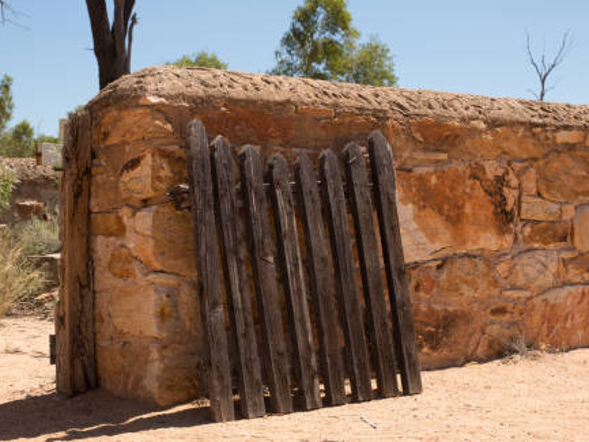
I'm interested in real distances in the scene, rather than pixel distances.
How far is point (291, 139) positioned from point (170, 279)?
0.89 meters

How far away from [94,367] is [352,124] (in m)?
1.71

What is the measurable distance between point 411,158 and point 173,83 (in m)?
1.31

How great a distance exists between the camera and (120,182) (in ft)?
9.84

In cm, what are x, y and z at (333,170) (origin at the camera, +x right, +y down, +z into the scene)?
(18, -23, 317)

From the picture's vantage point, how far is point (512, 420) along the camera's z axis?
2.71 m

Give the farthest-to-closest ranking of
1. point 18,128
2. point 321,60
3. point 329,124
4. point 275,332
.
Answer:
1. point 18,128
2. point 321,60
3. point 329,124
4. point 275,332

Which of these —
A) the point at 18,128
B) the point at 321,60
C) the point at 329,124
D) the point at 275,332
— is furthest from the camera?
the point at 18,128

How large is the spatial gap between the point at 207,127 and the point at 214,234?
0.52 m

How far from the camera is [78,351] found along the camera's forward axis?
125 inches

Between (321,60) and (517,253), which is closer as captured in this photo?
(517,253)

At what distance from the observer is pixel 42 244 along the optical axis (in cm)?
801

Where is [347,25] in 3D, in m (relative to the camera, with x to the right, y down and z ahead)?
(1.43, -5.28, 18.75)

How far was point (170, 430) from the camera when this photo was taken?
2.54m

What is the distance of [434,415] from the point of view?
9.10 ft

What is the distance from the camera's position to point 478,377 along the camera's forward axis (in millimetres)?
3442

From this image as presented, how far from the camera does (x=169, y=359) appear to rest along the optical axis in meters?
2.88

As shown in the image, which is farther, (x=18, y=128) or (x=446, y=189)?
(x=18, y=128)

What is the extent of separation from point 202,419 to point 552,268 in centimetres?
232

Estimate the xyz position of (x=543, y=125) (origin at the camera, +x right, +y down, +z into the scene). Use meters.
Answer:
(1.43, -0.55, 4.02)

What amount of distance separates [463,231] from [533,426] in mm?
1315

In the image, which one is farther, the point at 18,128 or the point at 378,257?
the point at 18,128

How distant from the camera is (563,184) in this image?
4097 millimetres
